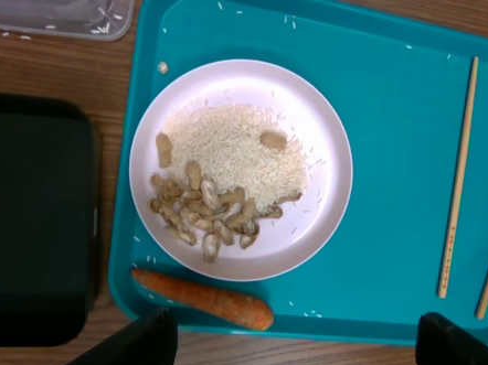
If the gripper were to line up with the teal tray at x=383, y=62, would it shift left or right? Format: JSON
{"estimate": "right"}
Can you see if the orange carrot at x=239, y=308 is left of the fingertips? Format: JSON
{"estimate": true}
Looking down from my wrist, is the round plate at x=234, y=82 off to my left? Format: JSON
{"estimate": true}
